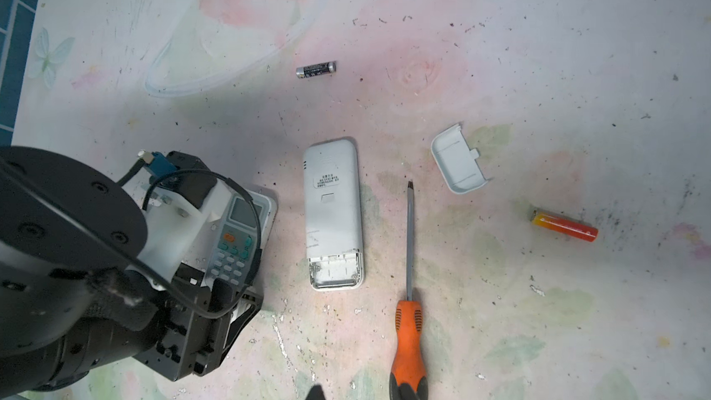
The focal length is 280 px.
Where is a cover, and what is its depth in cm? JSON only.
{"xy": [460, 164], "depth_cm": 25.0}
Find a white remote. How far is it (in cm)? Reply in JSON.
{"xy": [333, 218], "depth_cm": 26.5}
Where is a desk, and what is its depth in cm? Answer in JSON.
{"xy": [556, 63], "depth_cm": 23.6}
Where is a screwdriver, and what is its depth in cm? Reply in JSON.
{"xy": [408, 279], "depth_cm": 25.3}
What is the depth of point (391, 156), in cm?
27.1
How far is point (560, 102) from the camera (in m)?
0.232
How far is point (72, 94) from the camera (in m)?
0.433
